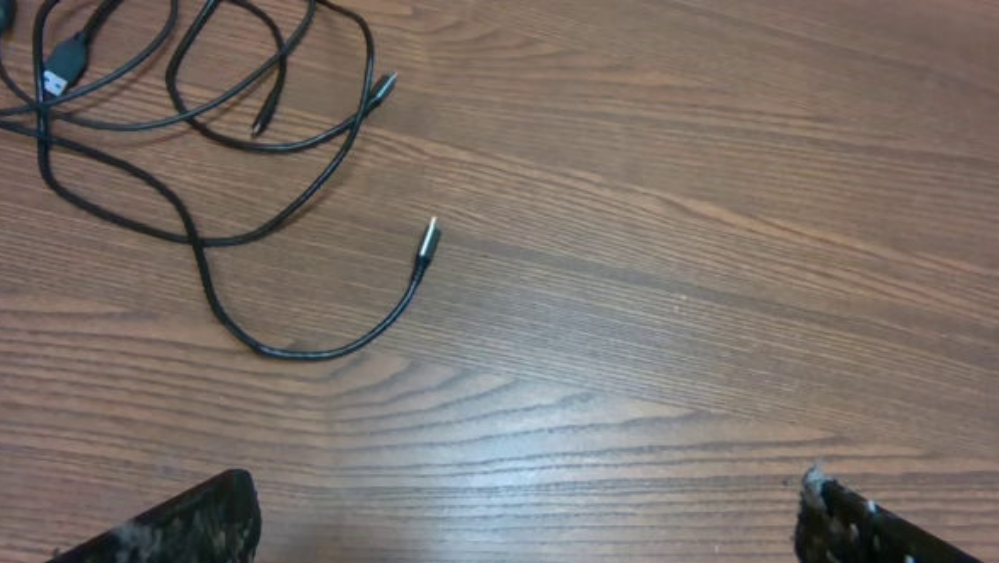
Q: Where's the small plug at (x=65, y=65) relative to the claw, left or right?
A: Left
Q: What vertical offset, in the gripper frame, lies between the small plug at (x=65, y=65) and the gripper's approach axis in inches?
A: 2.3 inches up
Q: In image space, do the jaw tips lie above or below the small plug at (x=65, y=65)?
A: Below
